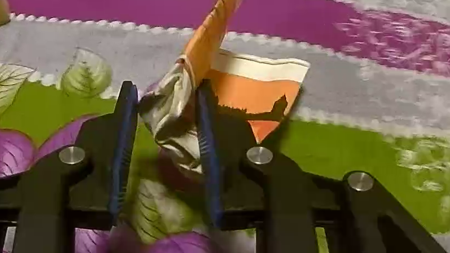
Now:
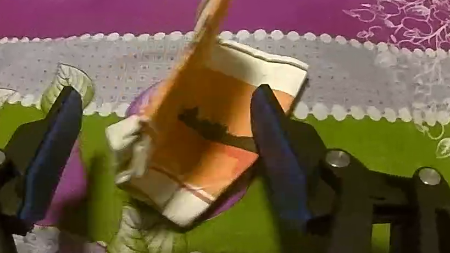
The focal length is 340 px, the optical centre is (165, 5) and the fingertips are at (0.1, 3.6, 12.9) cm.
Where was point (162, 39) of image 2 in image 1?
[173, 33]
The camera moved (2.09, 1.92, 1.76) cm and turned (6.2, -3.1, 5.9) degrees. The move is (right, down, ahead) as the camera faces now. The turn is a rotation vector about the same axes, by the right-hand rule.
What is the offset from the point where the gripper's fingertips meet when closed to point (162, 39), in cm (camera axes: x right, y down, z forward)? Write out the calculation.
Same point in image 1: (173, 33)
Lens distortion: small
Without the rotation = (173, 33) rotated by (-6.2, 3.1, -5.9) degrees = (196, 69)
Disparity in x = 196 - 162 = 34 px
Pixels from centre = 196 - 165 = 31 px
Depth = (focal length * move right - pixels from centre * move ahead) / disparity = (340 * 2.09 - 31 * 1.76) / 34 = (710.6 - 54.56) / 34 = 656.04 / 34 = 19.3 cm
Right of the camera = (x - centre x) * depth / focal length = (162 - 165) * 19.3 / 340 = -0.2 cm
Down from the camera = (y - centre y) * depth / focal length = (39 - 5) * 19.3 / 340 = 1.9 cm
From the fingertips = (right, down, depth) - fingertips = (-0.2, 1.9, 19.3) - (0.1, 3.6, 12.9) = (-0.3, -1.7, 6.4) cm
Between the fingers? no
